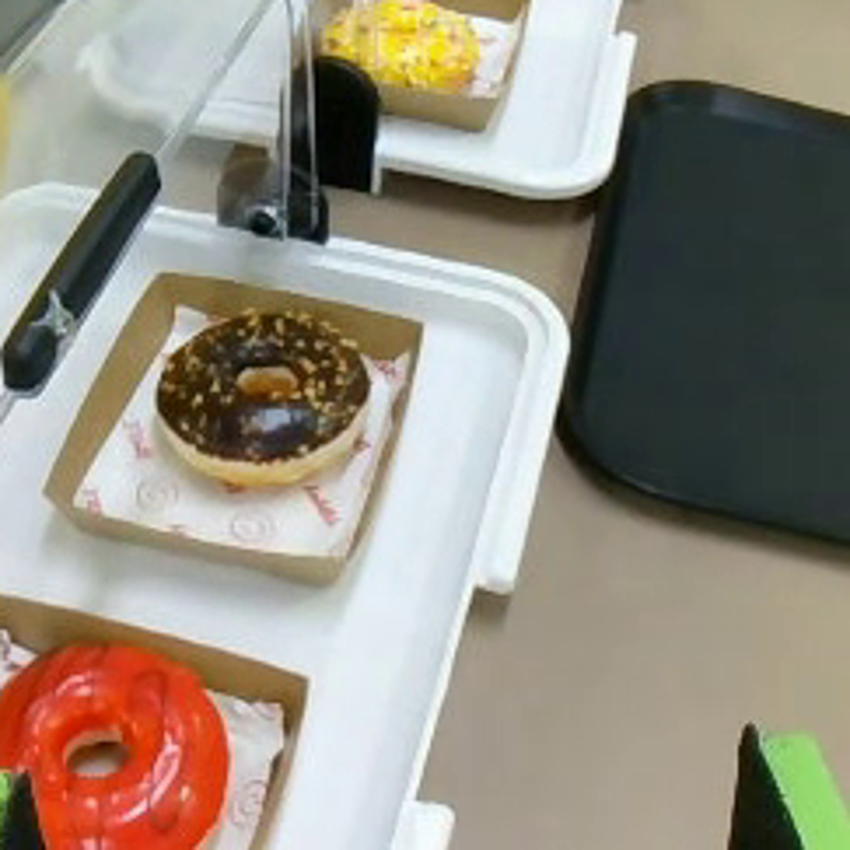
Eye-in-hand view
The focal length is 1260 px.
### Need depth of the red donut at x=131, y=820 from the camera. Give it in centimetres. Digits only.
40.8

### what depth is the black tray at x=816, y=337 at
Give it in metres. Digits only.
0.621

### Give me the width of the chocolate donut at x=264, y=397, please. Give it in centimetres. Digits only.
9.3

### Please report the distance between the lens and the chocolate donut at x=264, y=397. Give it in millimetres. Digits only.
545

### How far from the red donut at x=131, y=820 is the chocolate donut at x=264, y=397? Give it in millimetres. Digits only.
205

